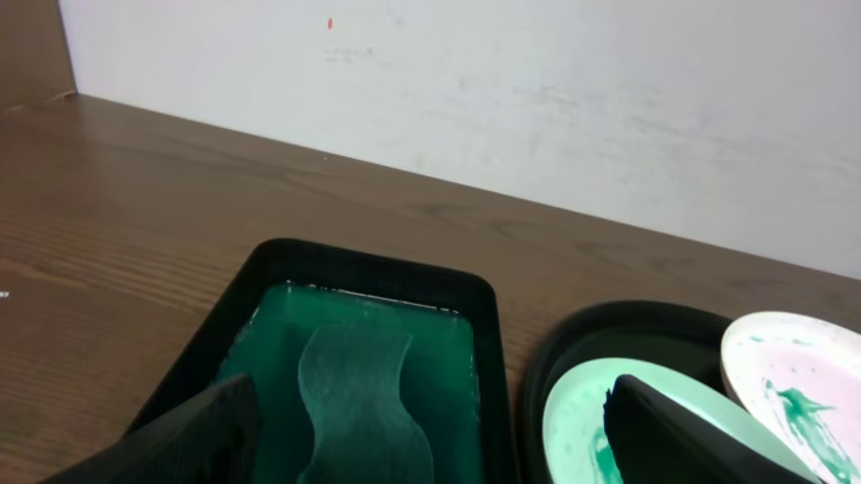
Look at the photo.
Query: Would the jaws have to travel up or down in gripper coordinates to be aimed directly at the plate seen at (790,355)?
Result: For pointing at the plate seen at (790,355), the required vertical shift in the end effector's frame is down.
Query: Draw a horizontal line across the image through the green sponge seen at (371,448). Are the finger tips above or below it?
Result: The finger tips appear above the green sponge seen at (371,448) in the image.
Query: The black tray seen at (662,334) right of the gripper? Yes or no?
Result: Yes.
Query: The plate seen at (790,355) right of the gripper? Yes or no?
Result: Yes.
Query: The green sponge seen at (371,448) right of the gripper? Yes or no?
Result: No.
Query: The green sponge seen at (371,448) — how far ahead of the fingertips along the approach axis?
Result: 8.6 cm ahead.
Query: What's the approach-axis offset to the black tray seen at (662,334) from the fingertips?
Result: It's 25.6 cm.
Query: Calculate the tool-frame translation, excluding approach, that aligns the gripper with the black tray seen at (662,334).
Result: Move 21.4 cm to the right and 18.3 cm down.
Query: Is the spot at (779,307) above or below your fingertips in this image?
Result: The spot at (779,307) appears above the fingertips in the image.
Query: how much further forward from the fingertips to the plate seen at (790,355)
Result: Estimated 23.3 cm.
